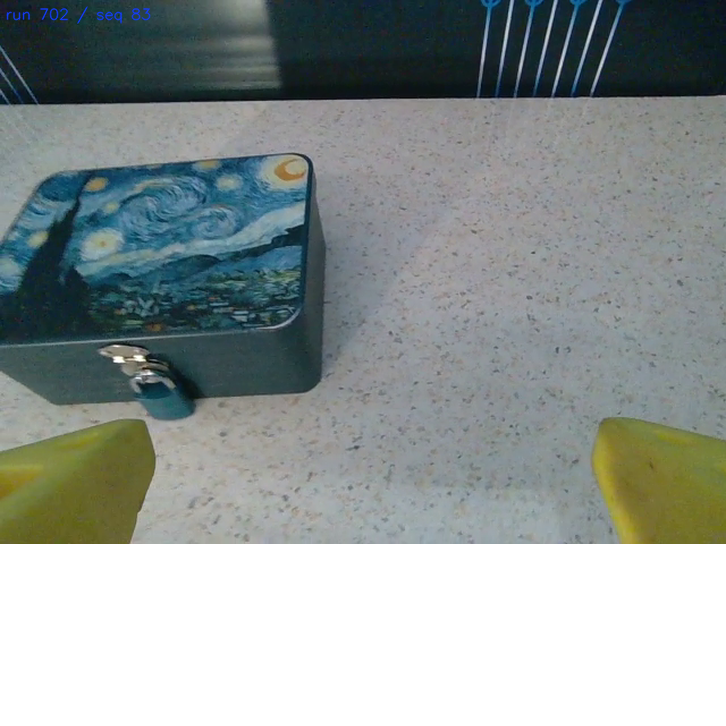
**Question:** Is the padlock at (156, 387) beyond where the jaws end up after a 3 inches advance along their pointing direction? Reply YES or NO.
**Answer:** YES

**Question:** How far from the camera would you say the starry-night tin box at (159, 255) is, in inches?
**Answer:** about 9.1 inches

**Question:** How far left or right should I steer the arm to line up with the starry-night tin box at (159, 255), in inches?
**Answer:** left 4.3 inches

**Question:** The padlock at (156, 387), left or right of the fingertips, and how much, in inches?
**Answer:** left 4.4 inches

